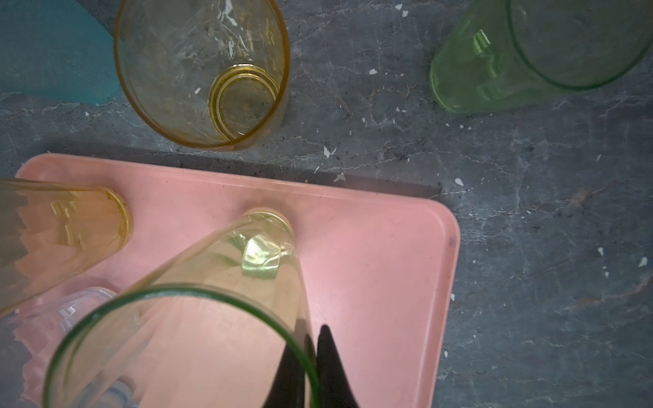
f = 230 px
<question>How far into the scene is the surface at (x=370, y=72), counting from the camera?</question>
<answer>Around 20.0 centimeters.</answer>
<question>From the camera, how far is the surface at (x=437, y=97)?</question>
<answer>It's about 19.9 centimeters away.</answer>
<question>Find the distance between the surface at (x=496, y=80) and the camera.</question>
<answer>I'd estimate 13.4 centimeters.</answer>
